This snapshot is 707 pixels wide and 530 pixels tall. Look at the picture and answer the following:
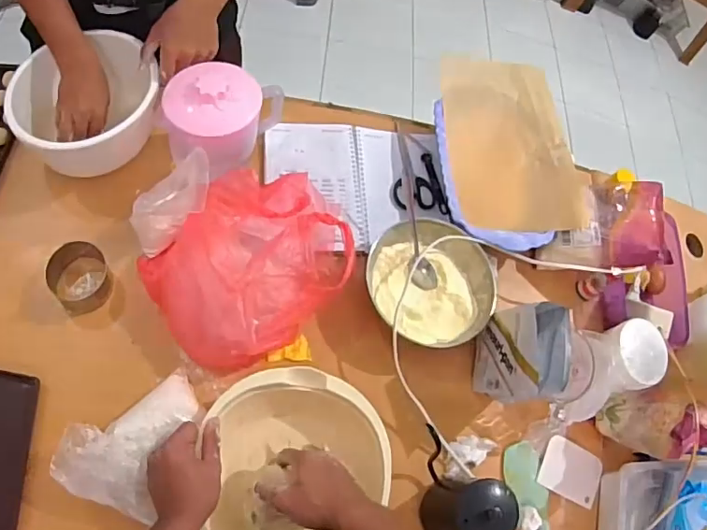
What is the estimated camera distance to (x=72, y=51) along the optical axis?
67.2cm

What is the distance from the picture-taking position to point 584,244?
0.783 metres

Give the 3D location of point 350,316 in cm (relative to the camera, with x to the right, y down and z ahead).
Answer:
(-0.3, 6.6, 73.7)

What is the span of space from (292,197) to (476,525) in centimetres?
46.2

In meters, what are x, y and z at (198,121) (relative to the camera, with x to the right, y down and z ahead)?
(-0.178, -0.176, 0.656)

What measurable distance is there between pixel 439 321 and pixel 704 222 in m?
0.673

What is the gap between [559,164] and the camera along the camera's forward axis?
0.829m

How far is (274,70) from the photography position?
1.814m

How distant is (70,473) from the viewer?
54.4 cm

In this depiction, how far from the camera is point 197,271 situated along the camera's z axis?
64.1cm

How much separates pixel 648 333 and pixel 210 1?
2.340 feet

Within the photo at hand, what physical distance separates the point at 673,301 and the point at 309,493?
66.1cm

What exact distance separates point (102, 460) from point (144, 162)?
42.4 centimetres

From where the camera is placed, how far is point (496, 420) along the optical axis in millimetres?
747

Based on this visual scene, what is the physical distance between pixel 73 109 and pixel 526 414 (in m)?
0.747

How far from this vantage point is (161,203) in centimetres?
63.2

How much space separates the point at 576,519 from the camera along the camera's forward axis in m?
0.711

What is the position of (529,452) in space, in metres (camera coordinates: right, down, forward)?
(0.243, 0.242, 0.724)
